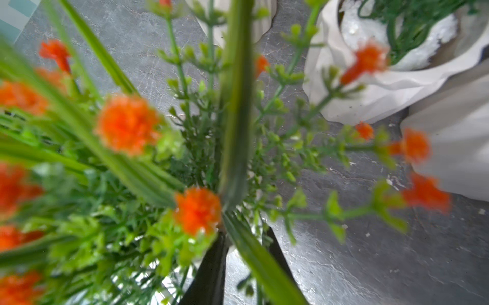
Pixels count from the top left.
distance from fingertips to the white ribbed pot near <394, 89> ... 12 centimeters
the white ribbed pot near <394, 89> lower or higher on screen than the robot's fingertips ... higher
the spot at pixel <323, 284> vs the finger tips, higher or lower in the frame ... lower
